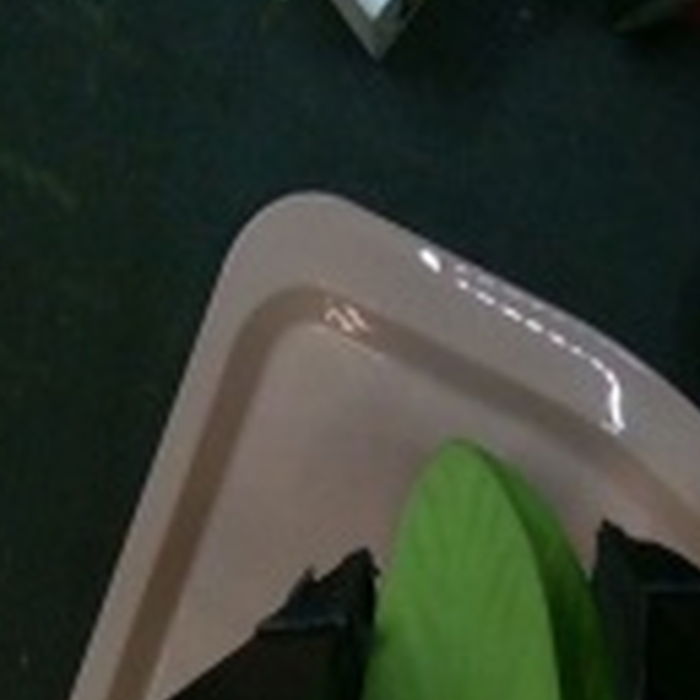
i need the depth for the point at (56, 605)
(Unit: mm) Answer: 187
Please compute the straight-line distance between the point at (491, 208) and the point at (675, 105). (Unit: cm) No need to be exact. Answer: 4
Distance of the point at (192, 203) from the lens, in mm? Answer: 179
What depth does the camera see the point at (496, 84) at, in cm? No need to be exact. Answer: 17
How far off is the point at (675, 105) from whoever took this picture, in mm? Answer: 172
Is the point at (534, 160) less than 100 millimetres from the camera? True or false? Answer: false
